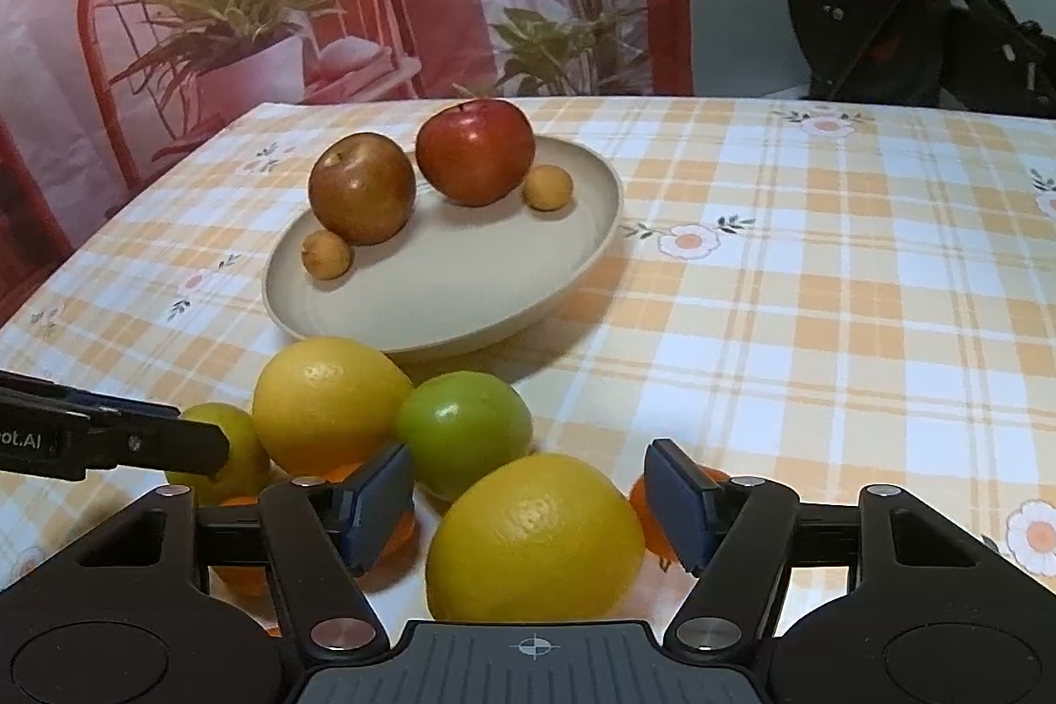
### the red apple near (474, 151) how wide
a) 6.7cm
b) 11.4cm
a)

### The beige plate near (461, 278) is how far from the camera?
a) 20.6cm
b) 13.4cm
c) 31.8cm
c)

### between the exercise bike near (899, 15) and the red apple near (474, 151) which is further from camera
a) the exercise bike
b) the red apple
a)

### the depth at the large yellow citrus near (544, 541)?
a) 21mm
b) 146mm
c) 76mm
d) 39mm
b)

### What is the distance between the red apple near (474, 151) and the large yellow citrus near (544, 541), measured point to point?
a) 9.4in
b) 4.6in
a)

